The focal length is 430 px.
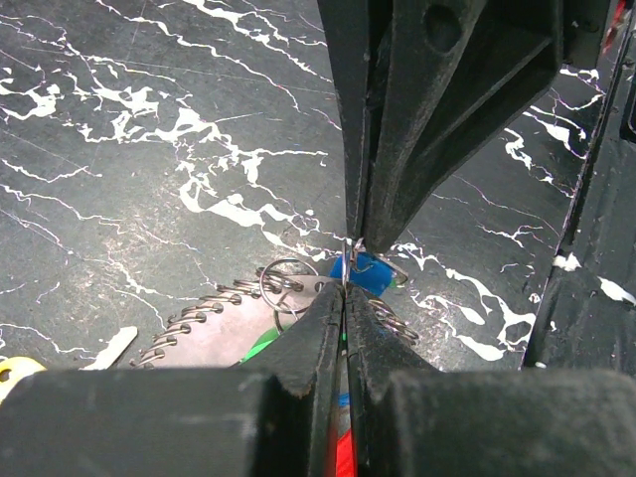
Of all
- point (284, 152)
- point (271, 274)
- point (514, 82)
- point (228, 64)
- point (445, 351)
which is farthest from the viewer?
point (228, 64)

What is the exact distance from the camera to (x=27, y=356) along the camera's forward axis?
0.681 feet

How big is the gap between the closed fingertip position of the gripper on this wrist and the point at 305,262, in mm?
92

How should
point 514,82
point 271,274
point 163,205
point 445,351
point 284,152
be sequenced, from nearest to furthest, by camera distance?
1. point 514,82
2. point 271,274
3. point 445,351
4. point 163,205
5. point 284,152

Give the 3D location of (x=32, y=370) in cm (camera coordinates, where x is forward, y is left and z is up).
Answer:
(20.4, 13.0, -6.0)

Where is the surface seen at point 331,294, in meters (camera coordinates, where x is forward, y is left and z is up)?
(0.131, -0.004, -0.017)

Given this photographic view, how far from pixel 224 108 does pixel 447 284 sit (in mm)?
177

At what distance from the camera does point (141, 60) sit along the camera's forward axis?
28.9 cm

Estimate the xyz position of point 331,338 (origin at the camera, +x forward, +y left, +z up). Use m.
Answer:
(0.098, -0.003, -0.023)

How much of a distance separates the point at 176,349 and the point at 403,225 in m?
0.099

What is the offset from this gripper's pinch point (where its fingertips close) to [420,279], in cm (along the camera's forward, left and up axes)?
(9.4, -5.0, -0.4)

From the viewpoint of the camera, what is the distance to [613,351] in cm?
23.8

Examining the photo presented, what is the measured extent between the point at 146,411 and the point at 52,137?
0.275 metres

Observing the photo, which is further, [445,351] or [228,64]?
[228,64]

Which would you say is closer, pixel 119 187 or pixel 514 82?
pixel 514 82

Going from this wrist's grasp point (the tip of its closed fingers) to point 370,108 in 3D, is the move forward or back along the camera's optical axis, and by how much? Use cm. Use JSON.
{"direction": "back", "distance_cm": 4.0}

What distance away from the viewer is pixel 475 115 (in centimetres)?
13.2

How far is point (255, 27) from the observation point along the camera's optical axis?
0.313 m

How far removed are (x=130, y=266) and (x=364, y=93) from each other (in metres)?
0.172

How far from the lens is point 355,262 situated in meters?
0.152

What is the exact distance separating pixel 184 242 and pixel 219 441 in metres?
0.218

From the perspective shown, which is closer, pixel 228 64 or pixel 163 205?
pixel 163 205

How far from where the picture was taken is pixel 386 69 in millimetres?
103

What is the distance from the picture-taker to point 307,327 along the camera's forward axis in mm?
102

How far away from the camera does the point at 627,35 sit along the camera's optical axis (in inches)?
14.12

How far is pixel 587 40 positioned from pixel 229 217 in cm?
19.0

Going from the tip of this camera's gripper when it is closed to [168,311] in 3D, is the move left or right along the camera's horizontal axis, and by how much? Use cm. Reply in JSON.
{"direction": "left", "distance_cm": 8.4}
